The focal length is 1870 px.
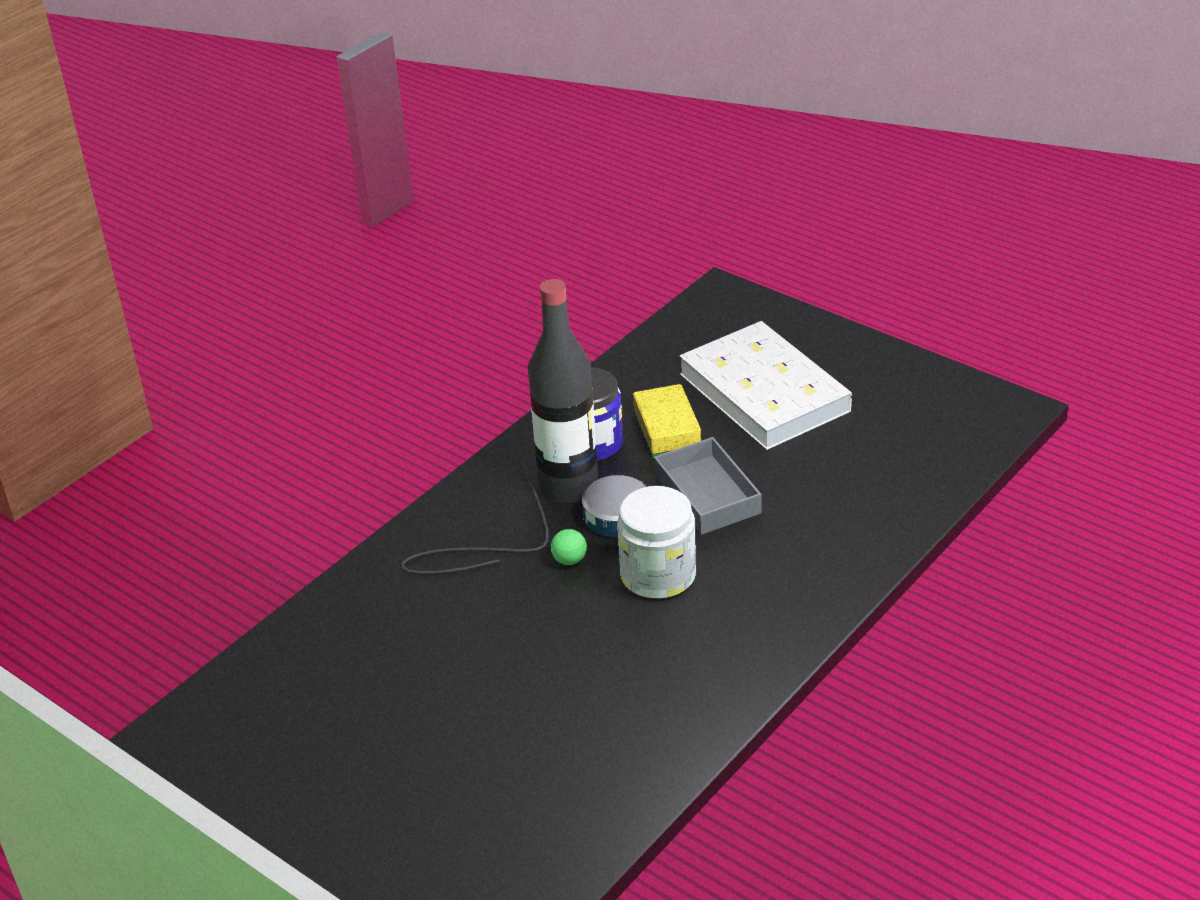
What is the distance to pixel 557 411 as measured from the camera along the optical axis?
2243 millimetres

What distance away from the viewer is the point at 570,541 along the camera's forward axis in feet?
7.281

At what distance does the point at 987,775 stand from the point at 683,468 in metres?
1.088

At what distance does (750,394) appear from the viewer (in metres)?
2.436

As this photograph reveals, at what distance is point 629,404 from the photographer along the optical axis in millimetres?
2484

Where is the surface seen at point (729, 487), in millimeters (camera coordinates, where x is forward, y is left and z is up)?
(2338, -162, -47)

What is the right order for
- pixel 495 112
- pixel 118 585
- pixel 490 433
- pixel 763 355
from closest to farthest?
pixel 763 355 < pixel 118 585 < pixel 490 433 < pixel 495 112

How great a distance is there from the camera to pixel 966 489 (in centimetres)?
231.7

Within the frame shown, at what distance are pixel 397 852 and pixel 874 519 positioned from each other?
28.77 inches

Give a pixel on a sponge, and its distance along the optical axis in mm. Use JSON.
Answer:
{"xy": [666, 419], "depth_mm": 2400}

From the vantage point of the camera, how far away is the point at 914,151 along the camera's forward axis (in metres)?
4.739

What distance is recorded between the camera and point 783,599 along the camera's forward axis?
2182 millimetres

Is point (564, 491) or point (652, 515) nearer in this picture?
point (652, 515)

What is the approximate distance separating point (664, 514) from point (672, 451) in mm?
220

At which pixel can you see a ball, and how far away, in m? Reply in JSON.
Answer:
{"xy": [568, 547], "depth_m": 2.218}

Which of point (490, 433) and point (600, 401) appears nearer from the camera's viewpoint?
point (600, 401)

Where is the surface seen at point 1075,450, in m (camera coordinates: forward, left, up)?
(3.796, -0.967, -0.001)

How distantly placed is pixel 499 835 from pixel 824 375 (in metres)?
0.828

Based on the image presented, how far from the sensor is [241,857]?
157.2 cm
